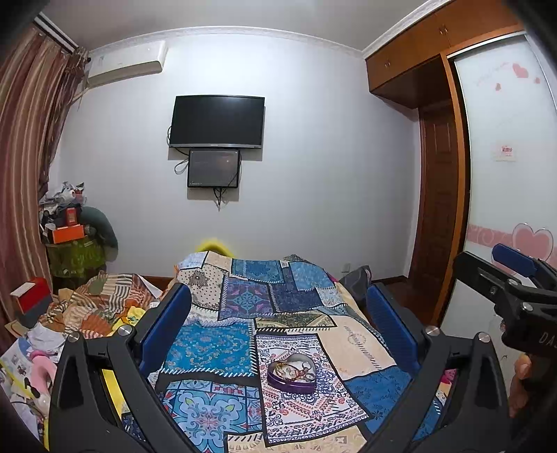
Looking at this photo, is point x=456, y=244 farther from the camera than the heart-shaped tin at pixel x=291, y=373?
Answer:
yes
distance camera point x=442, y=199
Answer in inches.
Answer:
64.4 inches
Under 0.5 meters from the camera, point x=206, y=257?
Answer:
no
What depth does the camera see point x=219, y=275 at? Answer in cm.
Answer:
88.8 centimeters
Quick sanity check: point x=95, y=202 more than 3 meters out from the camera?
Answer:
no
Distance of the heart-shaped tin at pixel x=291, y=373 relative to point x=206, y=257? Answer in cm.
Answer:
76.2 centimeters
